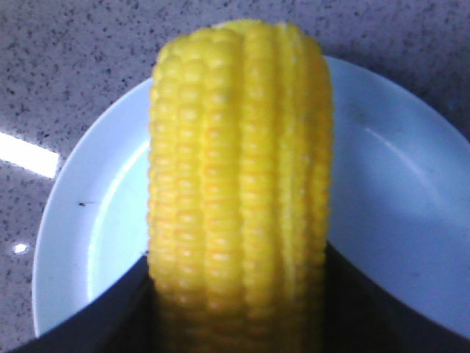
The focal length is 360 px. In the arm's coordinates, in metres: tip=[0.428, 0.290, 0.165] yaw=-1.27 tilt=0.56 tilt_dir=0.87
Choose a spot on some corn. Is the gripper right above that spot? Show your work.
Corn: pixel (242, 108)
Going straight down, the gripper lands at: (241, 267)
Offset right in the image ~ 0.012 m
Offset up in the image ~ 0.042 m
Image right, in the arm's axes = (cos(yaw), sin(yaw)) = (cos(-1.27), sin(-1.27)) = (0.296, -0.955)
Image up, in the arm's axes = (-sin(yaw), cos(yaw)) = (0.955, 0.296)
Move = offset right * image right + offset up * image up = 0.012 * (0.296, -0.955) + 0.042 * (0.955, 0.296) = (0.044, 0.001) m
Target = tip + move = (0.428, 0.290) + (0.044, 0.001) = (0.472, 0.291) m
Distance to move = sqrt(0.044**2 + 0.001**2) = 0.044 m
Lined up (within 0.02 m)? 0.044 >= 0.02, so no
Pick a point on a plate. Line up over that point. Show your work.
Plate: pixel (400, 190)
Going straight down, the gripper lands at: (241, 267)
Offset right in the image ~ 0.050 m
Offset up in the image ~ 0.024 m
Image right, in the arm's axes = (cos(yaw), sin(yaw)) = (cos(-1.27), sin(-1.27)) = (0.296, -0.955)
Image up, in the arm's axes = (-sin(yaw), cos(yaw)) = (0.955, 0.296)
Move = offset right * image right + offset up * image up = 0.050 * (0.296, -0.955) + 0.024 * (0.955, 0.296) = (0.038, -0.041) m
Target = tip + move = (0.428, 0.290) + (0.038, -0.041) = (0.466, 0.249) m
Distance to move = sqrt(0.038**2 + (-0.041)**2) = 0.056 m
Lined up before the move (within 0.02 m)? 0.056 >= 0.02, so no
